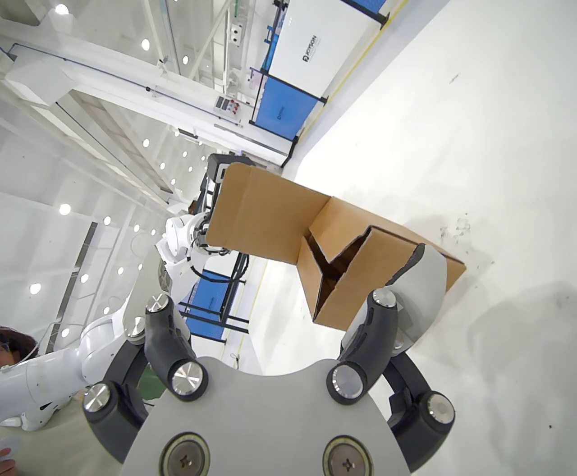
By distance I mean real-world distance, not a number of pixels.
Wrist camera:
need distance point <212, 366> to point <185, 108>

Approx. 3.89 meters.

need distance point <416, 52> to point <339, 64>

Approx. 3.17 meters.

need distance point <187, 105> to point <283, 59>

Approx. 1.54 meters.

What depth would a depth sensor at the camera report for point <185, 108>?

Approx. 3.16 meters.

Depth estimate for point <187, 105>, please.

Approx. 3.17 meters.

